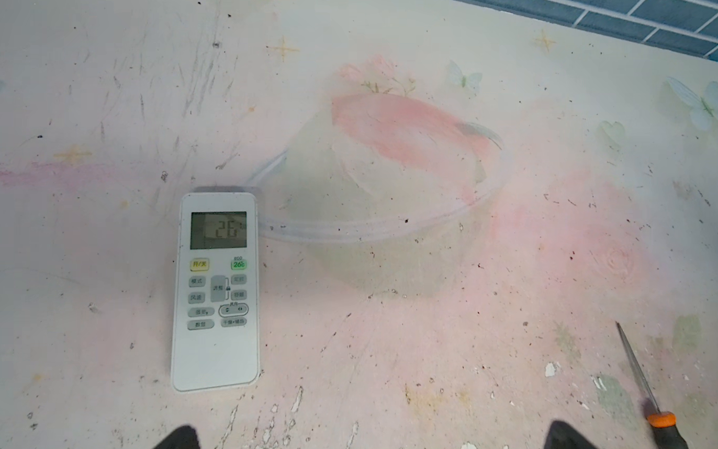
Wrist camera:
lens-to-white remote control seen at (216, 294) distance: 24 cm
